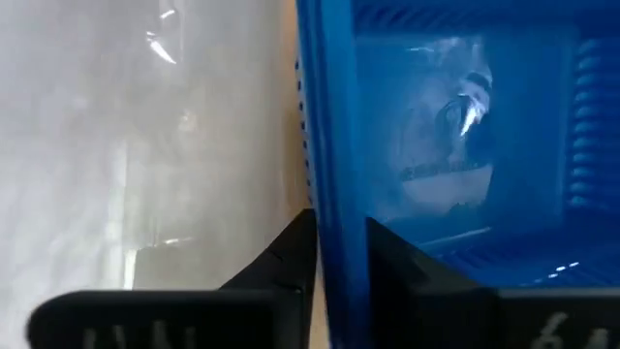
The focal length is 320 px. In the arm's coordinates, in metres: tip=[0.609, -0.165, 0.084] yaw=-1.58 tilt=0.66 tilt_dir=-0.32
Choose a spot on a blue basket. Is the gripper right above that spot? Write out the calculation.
Blue basket: pixel (507, 206)
Spot straight below the gripper: (303, 240)
Offset right in the picture ≈ 0.126 m
Offset up in the picture ≈ 0.021 m
Picture right, in the arm's axes = (cos(yaw), sin(yaw)) = (cos(-1.58), sin(-1.58)) = (-0.009, -1.000)
Picture up, in the arm's axes = (-sin(yaw), cos(yaw)) = (1.000, -0.009)
Move = offset right × picture right + offset up × picture up = 0.126 × (-0.009, -1.000) + 0.021 × (1.000, -0.009) = (0.020, -0.126) m
Goal = tip + move = (0.609, -0.165) + (0.020, -0.126) = (0.629, -0.291) m
Length of the move = √(0.020² + (-0.126)²) = 0.128 m
Lined up (within 0.02 m)? 0.128 ≥ 0.02, so no
